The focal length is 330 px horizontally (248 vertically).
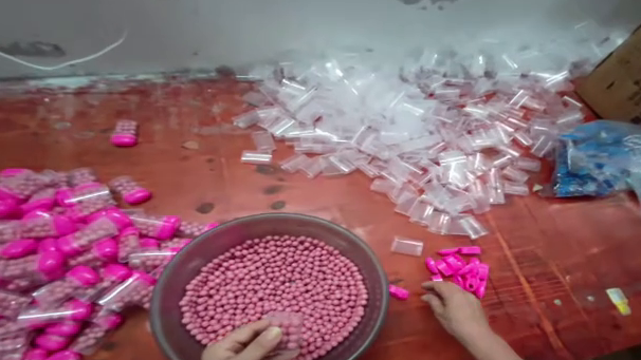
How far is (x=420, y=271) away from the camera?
538 millimetres

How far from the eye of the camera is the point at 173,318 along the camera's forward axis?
429 mm

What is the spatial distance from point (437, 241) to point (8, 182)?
72.3cm

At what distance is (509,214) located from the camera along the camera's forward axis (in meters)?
0.609

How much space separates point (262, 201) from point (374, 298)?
1.019 feet

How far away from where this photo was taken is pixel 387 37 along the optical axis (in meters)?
0.859

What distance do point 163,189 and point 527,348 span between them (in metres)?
0.736

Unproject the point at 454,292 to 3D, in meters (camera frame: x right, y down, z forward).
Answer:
(0.185, 0.207, 0.412)

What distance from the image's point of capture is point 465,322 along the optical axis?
1.222 feet

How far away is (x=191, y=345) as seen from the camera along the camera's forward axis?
1.362ft

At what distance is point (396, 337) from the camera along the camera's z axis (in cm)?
47.2

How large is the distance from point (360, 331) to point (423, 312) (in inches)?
5.41

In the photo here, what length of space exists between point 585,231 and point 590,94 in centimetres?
49.8

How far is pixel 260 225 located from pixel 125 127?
395mm

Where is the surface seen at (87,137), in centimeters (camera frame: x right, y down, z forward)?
(-43.8, -10.1, 71.9)

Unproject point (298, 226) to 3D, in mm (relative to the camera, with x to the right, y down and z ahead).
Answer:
(-32, 99, 518)

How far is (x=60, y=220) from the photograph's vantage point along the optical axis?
1.689 feet

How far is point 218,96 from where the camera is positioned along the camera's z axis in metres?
0.788
